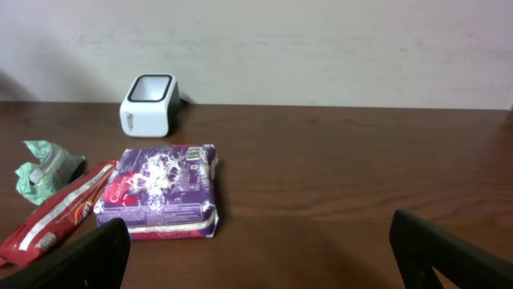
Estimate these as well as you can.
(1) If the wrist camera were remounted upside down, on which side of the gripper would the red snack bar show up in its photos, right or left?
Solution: right
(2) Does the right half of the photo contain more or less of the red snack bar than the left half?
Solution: less
